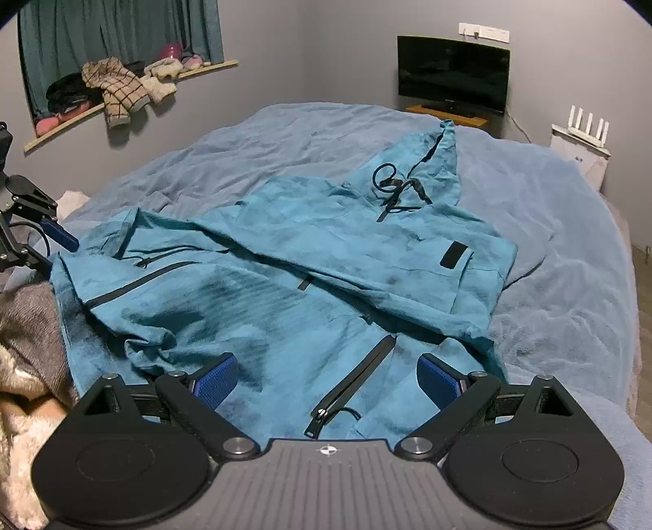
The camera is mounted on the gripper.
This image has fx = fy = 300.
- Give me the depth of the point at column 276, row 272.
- about 0.509 m
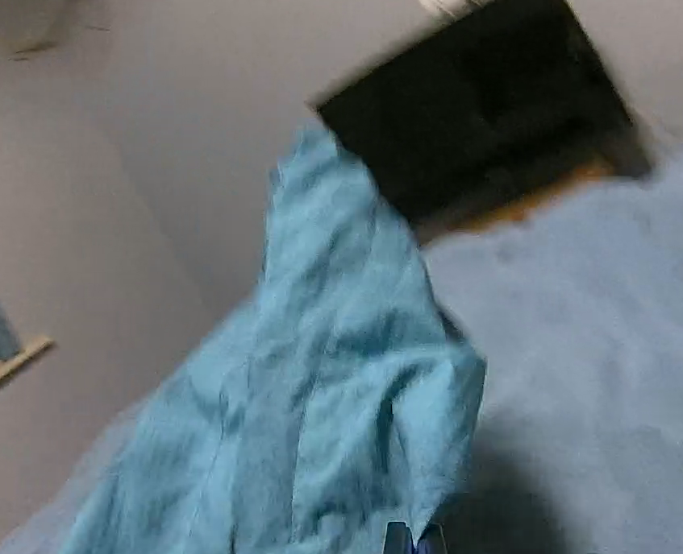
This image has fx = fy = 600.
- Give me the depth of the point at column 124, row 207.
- about 2.517 m
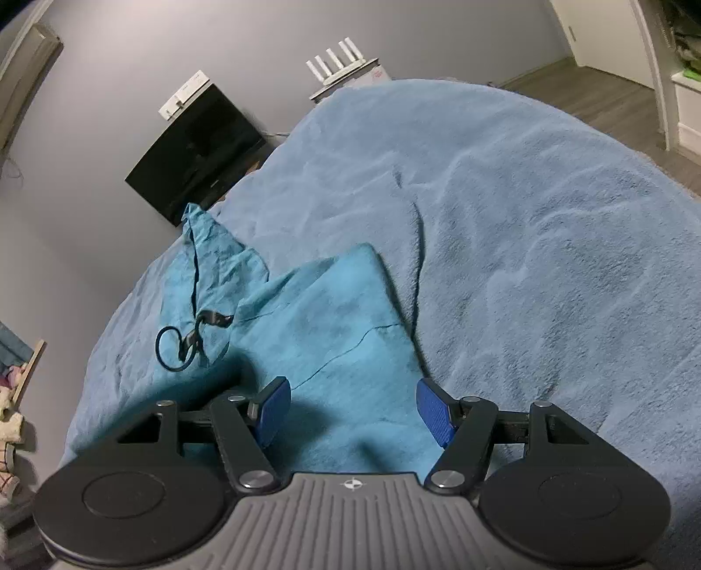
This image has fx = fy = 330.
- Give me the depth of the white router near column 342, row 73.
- about 1.526 m
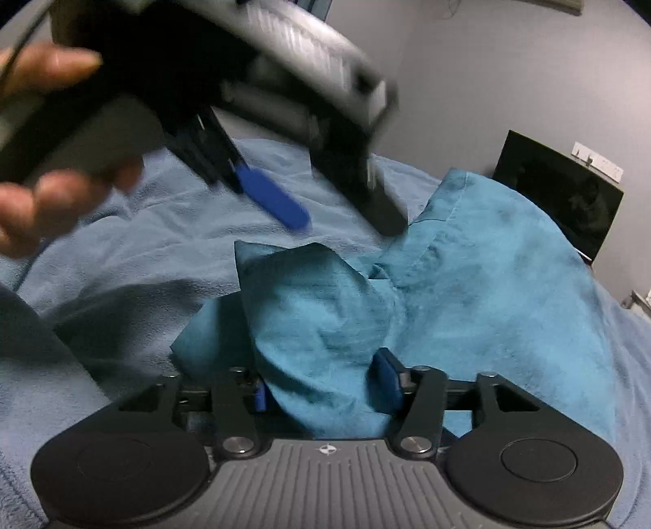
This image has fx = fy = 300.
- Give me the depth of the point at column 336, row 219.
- about 0.340 m
